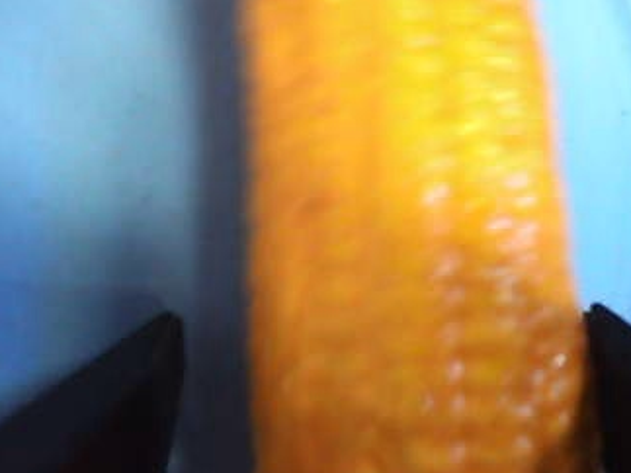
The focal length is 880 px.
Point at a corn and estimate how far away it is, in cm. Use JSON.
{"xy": [424, 432], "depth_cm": 10.0}
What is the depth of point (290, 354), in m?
0.109
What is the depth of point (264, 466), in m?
0.110
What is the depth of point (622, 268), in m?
0.182
